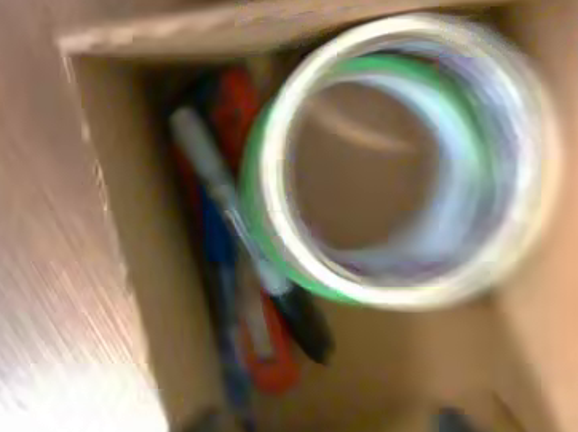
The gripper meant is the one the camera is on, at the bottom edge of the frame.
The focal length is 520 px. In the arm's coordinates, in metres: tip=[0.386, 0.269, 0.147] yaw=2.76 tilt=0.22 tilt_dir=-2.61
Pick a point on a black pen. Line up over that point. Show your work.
Black pen: at (304, 324)
Going straight down, the gripper lands at: (289, 232)
Offset right in the image ≈ 0.006 m
Offset up in the image ≈ -0.046 m
Image right, in the arm's axes = (cos(yaw), sin(yaw)) = (cos(2.76), sin(2.76)) = (-0.928, 0.372)
Image up, in the arm's axes = (-sin(yaw), cos(yaw)) = (-0.372, -0.928)
Move = offset right * image right + offset up * image up = 0.006 * (-0.928, 0.372) + (-0.046) * (-0.372, -0.928) = (0.012, 0.045) m
New position = tip + move = (0.386, 0.269) + (0.012, 0.045) = (0.398, 0.314) m
Length of the move = sqrt(0.012^2 + 0.045^2) = 0.047 m
Lined up before the move (within 0.02 m)? 0.047 >= 0.02, so no
